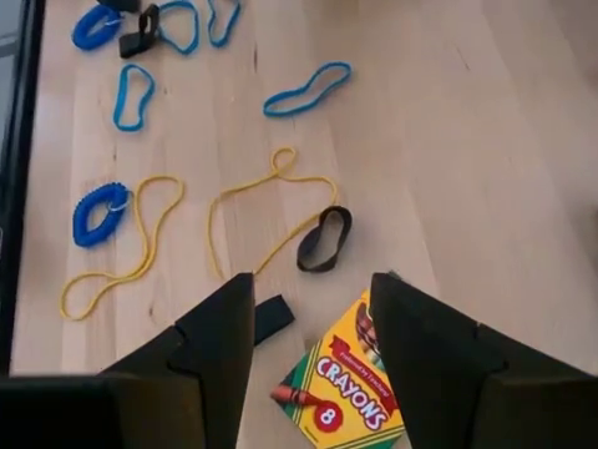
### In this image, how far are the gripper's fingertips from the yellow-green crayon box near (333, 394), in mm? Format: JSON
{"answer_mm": 167}

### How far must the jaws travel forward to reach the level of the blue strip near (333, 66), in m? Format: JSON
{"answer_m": 0.272}

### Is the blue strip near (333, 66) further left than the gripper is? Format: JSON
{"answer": false}

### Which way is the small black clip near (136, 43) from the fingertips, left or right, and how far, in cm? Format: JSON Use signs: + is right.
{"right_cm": -15.1}

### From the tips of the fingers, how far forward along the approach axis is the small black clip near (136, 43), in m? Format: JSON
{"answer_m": 0.332}

